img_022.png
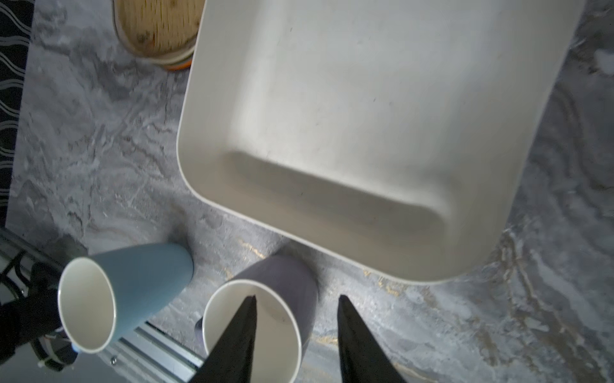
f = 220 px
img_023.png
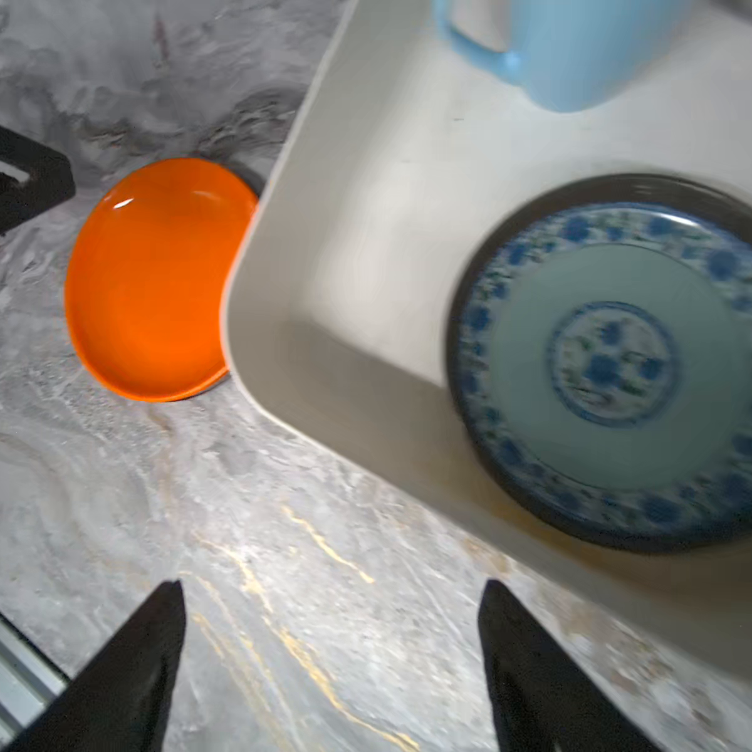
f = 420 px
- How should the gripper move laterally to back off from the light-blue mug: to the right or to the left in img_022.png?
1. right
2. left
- 1. right
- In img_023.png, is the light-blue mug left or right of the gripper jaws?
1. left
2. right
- 2. right
